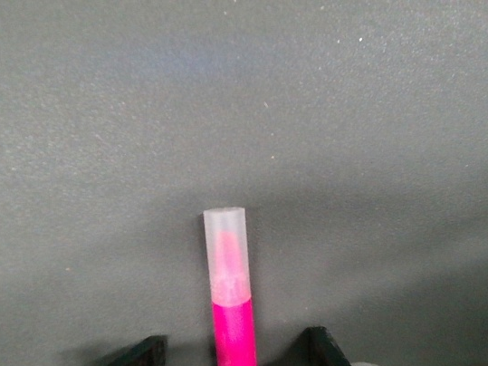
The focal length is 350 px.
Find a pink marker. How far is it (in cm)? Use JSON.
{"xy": [224, 224], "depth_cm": 13.1}
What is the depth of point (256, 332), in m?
0.15
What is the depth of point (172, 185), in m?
0.14
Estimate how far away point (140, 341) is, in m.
0.14
